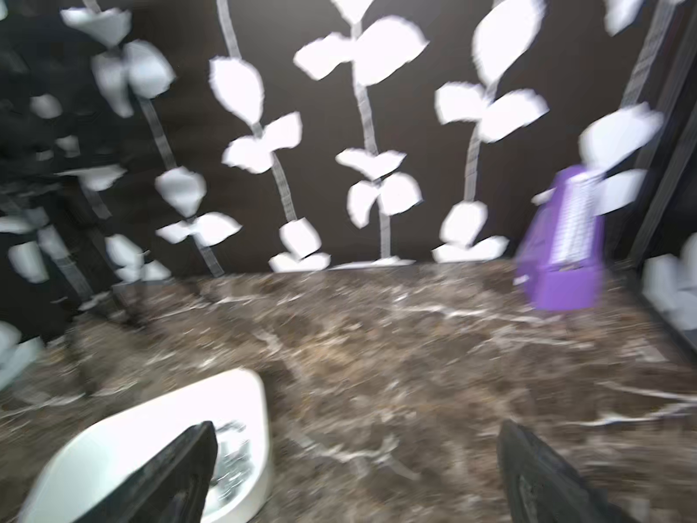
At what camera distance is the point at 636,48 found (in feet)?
1.318

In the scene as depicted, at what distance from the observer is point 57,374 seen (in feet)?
1.795

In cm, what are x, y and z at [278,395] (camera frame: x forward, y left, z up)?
(43.9, 10.4, -18.8)

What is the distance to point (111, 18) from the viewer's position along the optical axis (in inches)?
17.54

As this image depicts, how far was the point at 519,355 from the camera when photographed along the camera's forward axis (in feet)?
1.412

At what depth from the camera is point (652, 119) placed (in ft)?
1.452

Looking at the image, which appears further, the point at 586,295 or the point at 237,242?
the point at 237,242

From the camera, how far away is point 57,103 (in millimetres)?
394

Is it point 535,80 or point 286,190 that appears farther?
point 286,190

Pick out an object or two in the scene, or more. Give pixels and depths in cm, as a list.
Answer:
- storage box (143,422): 37.1 cm

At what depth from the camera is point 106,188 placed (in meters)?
0.648

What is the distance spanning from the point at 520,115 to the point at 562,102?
5.8 centimetres

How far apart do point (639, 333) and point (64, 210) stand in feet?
3.698

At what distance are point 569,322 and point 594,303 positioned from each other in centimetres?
6.3

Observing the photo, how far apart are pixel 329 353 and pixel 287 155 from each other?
13.55 inches

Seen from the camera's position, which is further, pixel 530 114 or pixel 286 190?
pixel 286 190

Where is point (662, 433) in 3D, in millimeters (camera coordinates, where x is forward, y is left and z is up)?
(324, -357, -182)

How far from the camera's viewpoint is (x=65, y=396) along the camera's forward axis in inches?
19.74
